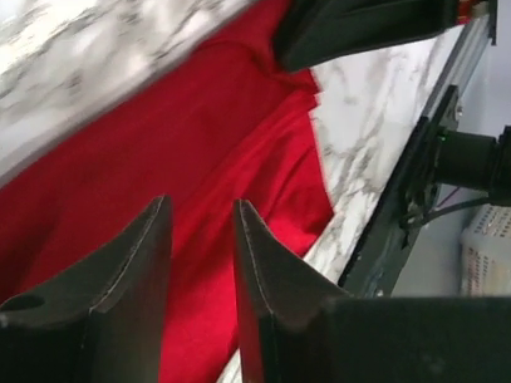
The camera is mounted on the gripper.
[INFO] the cloth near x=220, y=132 sideways distance from gripper (m): right 0.006
[INFO] fingertip plane to the cloth (m): 0.073
